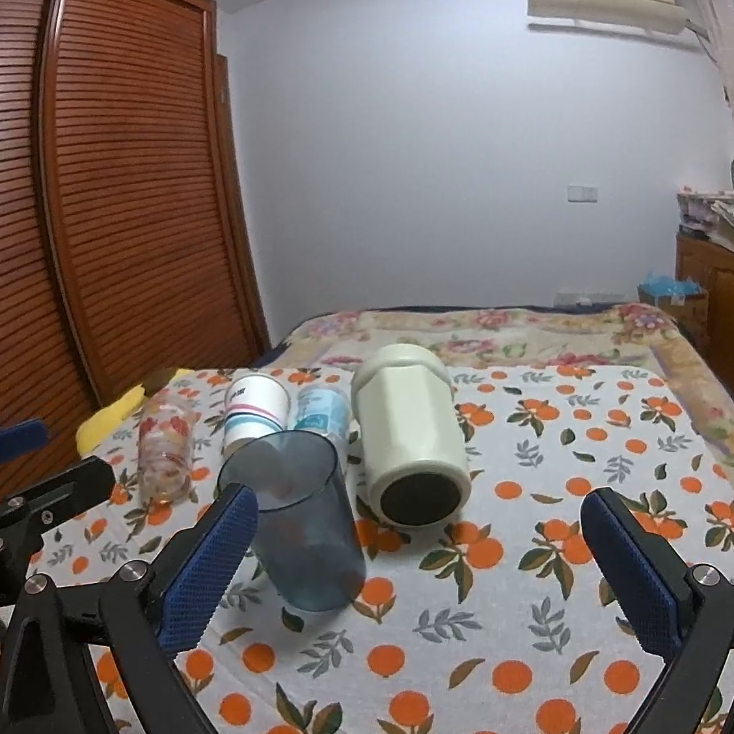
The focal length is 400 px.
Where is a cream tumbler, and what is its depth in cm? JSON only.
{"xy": [417, 469], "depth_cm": 24.3}
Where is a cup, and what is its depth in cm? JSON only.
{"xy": [308, 551], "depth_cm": 18.8}
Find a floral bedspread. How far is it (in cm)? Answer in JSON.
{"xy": [634, 334], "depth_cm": 118.3}
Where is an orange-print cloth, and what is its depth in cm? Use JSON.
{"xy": [486, 660], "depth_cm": 17.8}
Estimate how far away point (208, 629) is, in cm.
19.5
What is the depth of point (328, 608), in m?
0.214
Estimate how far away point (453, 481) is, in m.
0.253
